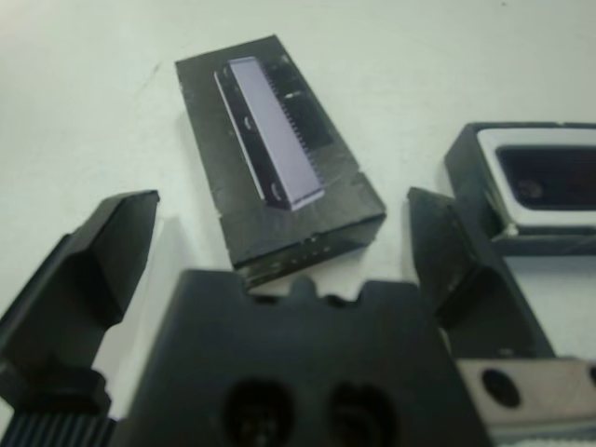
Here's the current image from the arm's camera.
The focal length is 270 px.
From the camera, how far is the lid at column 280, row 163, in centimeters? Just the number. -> 10.2
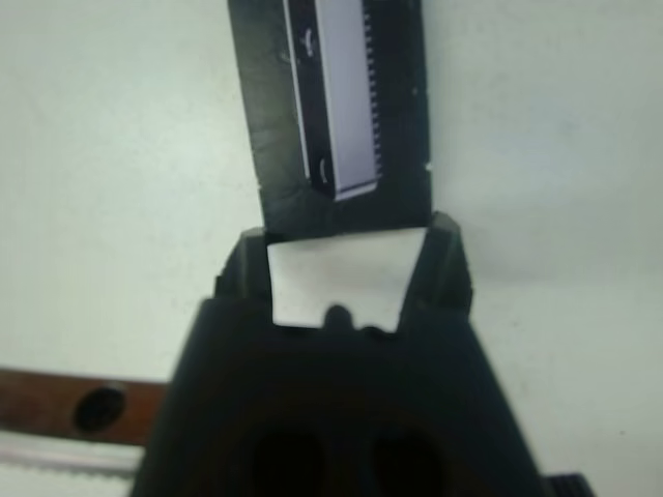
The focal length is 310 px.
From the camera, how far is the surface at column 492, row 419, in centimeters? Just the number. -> 4.2
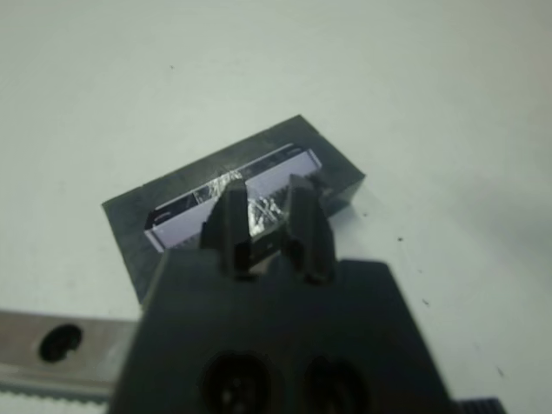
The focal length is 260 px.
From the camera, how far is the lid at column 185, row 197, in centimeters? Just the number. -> 10.4
